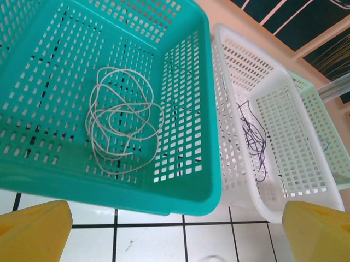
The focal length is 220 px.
I'd like to know the distance between the surface at (10, 175) and the teal basket at (109, 188). (in cm)
Answer:
6 cm
Depth to the teal basket at (109, 188), please. (in cm)
Answer:
15 cm
How much more distant from the viewpoint is the surface at (248, 145) than the surface at (10, 175)? (in cm)
Answer:
34 cm
Is it the case that the surface at (34, 173) is closer to the camera than the surface at (134, 95)? Reply YES or NO.
Answer:
YES
Would you say the surface at (154, 72) sits under 58 cm away from the camera? Reply YES or NO.
Answer:
YES
Distance from camera: which is greater, the surface at (305, 174) or the surface at (61, 68)?
Answer:
the surface at (305, 174)
